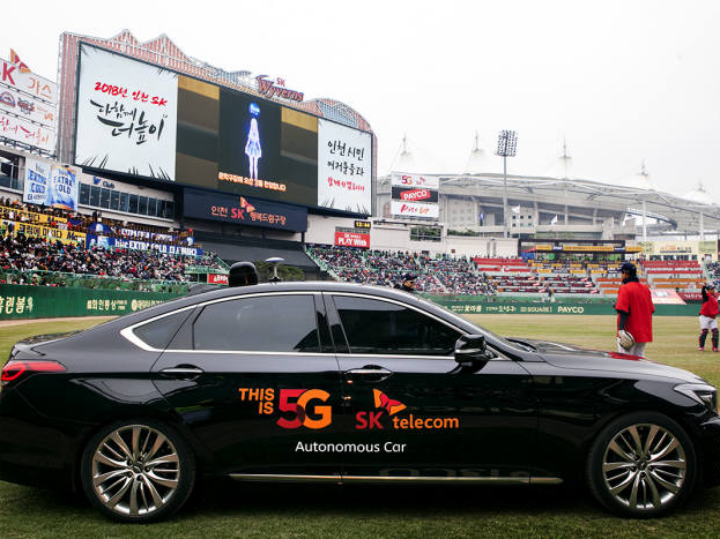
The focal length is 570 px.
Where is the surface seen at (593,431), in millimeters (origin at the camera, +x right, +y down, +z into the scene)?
(1548, 1073, 3806)

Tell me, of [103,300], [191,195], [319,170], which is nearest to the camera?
[103,300]

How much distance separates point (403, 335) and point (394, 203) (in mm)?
75893

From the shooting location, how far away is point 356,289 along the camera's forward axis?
4102 mm

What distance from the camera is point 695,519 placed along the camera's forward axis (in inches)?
150

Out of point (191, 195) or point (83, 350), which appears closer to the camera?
point (83, 350)

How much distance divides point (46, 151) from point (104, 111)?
5123 mm

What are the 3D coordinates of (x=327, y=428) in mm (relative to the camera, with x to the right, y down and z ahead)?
(-211, 1041, 3742)

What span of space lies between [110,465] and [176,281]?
33.5m

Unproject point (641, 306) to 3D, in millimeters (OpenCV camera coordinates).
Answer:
(3660, 480, 7449)

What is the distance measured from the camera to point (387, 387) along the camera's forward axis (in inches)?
148

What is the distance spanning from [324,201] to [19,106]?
90.1ft

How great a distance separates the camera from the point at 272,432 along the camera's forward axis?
12.3 feet

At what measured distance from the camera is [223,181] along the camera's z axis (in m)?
49.8

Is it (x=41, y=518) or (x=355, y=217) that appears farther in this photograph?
(x=355, y=217)

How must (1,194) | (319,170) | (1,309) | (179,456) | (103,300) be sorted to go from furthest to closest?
(319,170)
(1,194)
(103,300)
(1,309)
(179,456)

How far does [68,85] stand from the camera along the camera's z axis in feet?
205

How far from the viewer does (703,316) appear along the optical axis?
53.2ft

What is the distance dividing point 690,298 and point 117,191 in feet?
206

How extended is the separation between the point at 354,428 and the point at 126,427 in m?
1.48

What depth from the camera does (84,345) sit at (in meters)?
3.95

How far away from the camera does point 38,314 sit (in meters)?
24.4

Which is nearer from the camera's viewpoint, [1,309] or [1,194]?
[1,309]
